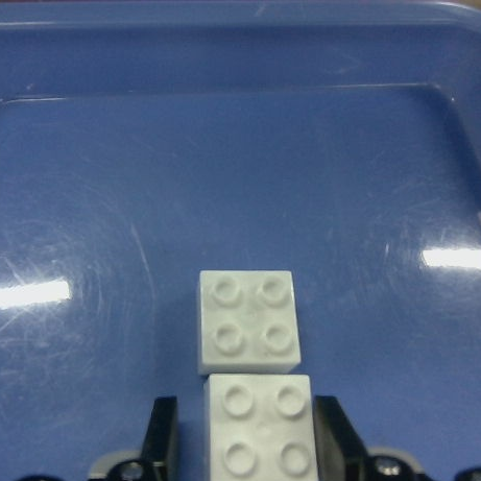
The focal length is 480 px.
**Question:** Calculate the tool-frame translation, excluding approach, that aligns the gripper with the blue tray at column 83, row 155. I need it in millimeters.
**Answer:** Move 65 mm left and 94 mm up.

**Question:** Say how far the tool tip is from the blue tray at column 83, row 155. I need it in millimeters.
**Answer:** My estimate: 126 mm.

